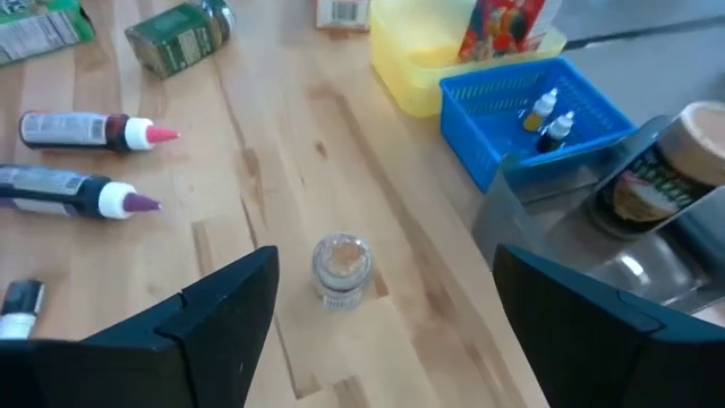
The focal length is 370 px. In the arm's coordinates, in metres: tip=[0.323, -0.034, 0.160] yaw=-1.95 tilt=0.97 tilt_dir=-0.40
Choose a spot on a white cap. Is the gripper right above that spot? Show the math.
White cap: pixel (560, 128)
Where the gripper would land: (365, 373)
Offset right in the image ≈ 0.186 m
Offset up in the image ≈ 0.212 m
Image right, in the arm's axes = (cos(yaw), sin(yaw)) = (cos(-1.95), sin(-1.95)) = (-0.370, -0.929)
Image up, in the arm's axes = (-sin(yaw), cos(yaw)) = (0.929, -0.370)
Move = offset right × image right + offset up × image up = 0.186 × (-0.370, -0.929) + 0.212 × (0.929, -0.370) = (0.128, -0.251) m
Target = tip + move = (0.323, -0.034) + (0.128, -0.251) = (0.451, -0.285) m
Length of the move = √(0.128² + (-0.251)²) = 0.282 m
Lined up (within 0.02 m)? 0.282 ≥ 0.02, so no
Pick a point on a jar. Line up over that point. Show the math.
Jar: pixel (343, 255)
Where the gripper would land: (365, 373)
Offset right in the image ≈ -0.016 m
Offset up in the image ≈ 0.059 m
Image right, in the arm's axes = (cos(yaw), sin(yaw)) = (cos(-1.95), sin(-1.95)) = (-0.370, -0.929)
Image up, in the arm's axes = (-sin(yaw), cos(yaw)) = (0.929, -0.370)
Move = offset right × image right + offset up × image up = -0.016 × (-0.370, -0.929) + 0.059 × (0.929, -0.370) = (0.061, -0.007) m
Target = tip + move = (0.323, -0.034) + (0.061, -0.007) = (0.384, -0.041) m
Length of the move = √(0.061² + (-0.007)²) = 0.061 m
Already lined up (within 0.02 m)? 0.061 ≥ 0.02, so no
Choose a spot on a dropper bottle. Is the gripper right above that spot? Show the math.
Dropper bottle: pixel (545, 105)
Where the gripper would land: (365, 373)
Offset right in the image ≈ 0.180 m
Offset up in the image ≈ 0.243 m
Image right, in the arm's axes = (cos(yaw), sin(yaw)) = (cos(-1.95), sin(-1.95)) = (-0.370, -0.929)
Image up, in the arm's axes = (-sin(yaw), cos(yaw)) = (0.929, -0.370)
Move = offset right × image right + offset up × image up = 0.180 × (-0.370, -0.929) + 0.243 × (0.929, -0.370) = (0.159, -0.257) m
Target = tip + move = (0.323, -0.034) + (0.159, -0.257) = (0.482, -0.291) m
Length of the move = √(0.159² + (-0.257)²) = 0.302 m
Lined up (within 0.02 m)? 0.302 ≥ 0.02, so no
